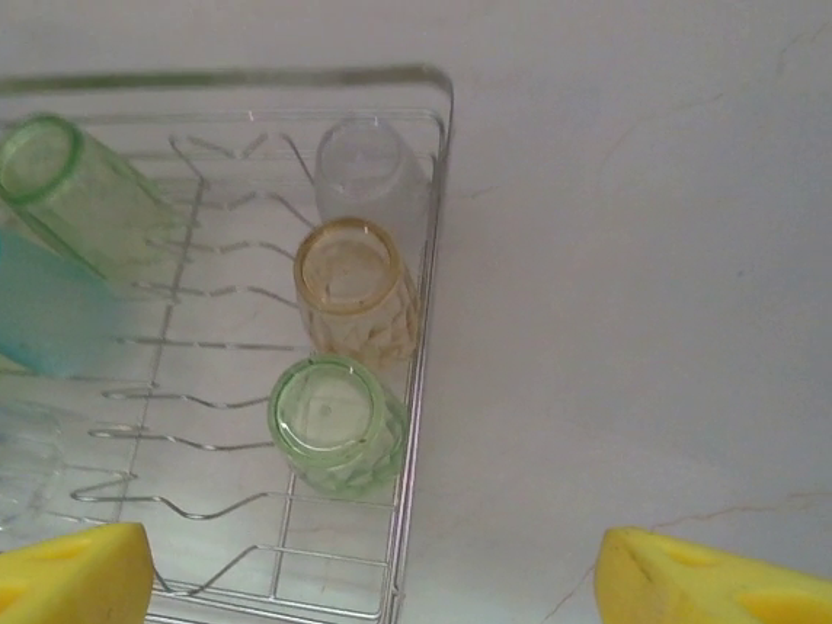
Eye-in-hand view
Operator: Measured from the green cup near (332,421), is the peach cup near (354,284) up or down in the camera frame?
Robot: up
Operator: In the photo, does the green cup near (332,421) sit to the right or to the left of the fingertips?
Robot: left
